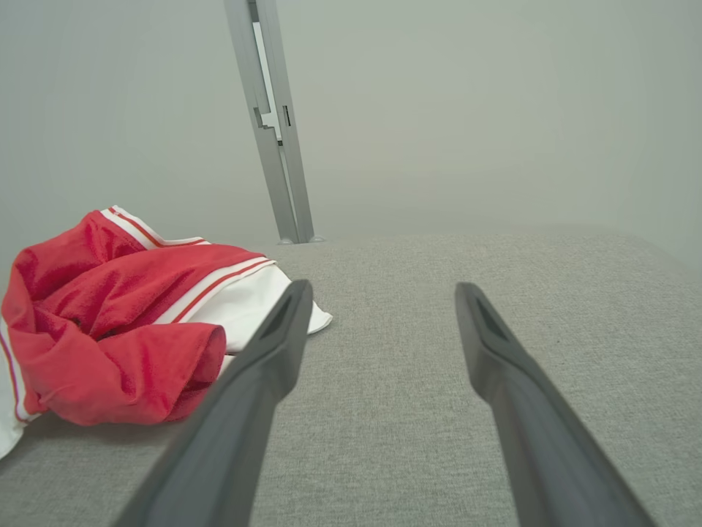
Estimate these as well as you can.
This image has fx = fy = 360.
The pale wall @ (523,110) and point (613,157) sit about 21.0 centimetres from each other.
The estimated depth of the pale wall @ (523,110) from the camera is 63.4 centimetres.
From the lens, point (262,203) is about 74.5 centimetres away.
Point (613,157) has a depth from the camera of 66.7 centimetres.
Point (554,116) sits 63.7 centimetres from the camera.
The distance between the camera and point (597,99) comes out to 61.9 centimetres.
Point (467,62) has a depth from the camera of 60.3 centimetres.
The range from the camera to point (59,351) is 21.1 centimetres.
